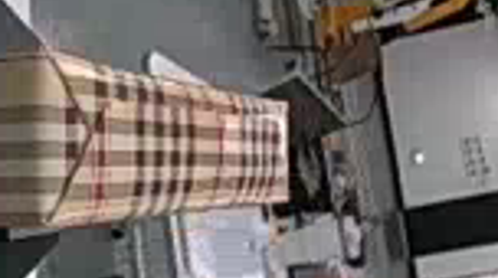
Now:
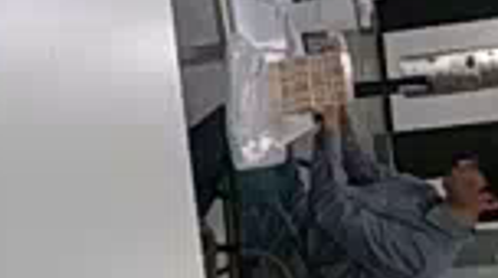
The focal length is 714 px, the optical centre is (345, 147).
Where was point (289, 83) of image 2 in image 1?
out of view
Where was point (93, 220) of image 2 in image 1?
out of view
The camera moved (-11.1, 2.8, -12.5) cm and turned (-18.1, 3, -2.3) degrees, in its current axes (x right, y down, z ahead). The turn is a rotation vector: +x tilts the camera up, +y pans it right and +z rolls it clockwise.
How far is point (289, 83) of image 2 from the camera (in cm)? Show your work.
In image 1: out of view, so can't triangulate
Depth: about 138.1 cm
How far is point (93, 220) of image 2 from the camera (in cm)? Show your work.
In image 1: out of view, so can't triangulate
Depth: about 51.7 cm
